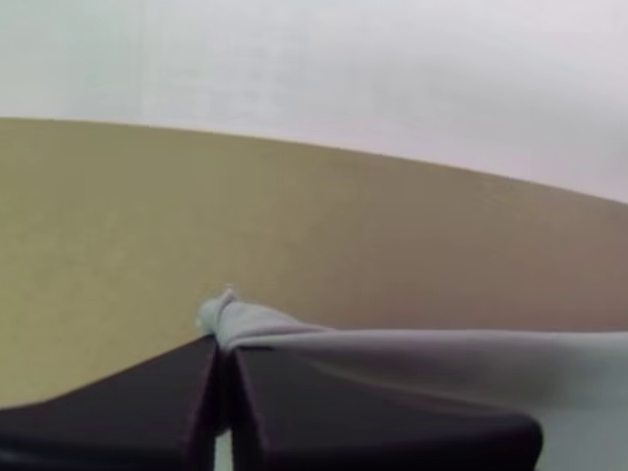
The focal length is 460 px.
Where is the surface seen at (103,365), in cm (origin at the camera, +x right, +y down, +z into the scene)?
(-13.2, 8.6, 26.4)

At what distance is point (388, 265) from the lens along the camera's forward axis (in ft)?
1.303

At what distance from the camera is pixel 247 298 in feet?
1.095

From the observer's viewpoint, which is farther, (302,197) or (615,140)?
(615,140)

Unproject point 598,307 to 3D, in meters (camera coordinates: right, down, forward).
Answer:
(0.328, 0.081, 0.442)

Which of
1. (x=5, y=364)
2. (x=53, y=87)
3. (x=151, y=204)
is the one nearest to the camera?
(x=5, y=364)

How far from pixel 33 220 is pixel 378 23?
38.0 cm

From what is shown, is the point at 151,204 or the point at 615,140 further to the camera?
the point at 615,140

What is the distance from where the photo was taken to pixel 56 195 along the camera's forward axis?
351mm

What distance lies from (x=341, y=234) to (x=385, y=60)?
20.4 cm

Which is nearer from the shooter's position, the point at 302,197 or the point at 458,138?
the point at 302,197

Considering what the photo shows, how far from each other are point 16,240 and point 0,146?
0.137 m

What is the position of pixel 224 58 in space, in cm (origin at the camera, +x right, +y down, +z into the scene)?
(-8.7, -18.1, 43.6)

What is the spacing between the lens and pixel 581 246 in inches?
20.23

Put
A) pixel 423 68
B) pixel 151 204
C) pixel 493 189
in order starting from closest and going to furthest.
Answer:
1. pixel 151 204
2. pixel 423 68
3. pixel 493 189

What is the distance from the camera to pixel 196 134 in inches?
18.03

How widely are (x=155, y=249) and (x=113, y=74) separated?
0.215 metres

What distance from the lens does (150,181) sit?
392 mm

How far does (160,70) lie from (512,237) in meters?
0.419

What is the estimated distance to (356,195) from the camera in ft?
1.487

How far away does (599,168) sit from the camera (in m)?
0.630

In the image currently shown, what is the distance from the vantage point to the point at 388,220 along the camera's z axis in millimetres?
440

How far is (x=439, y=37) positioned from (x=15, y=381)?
1.644 feet
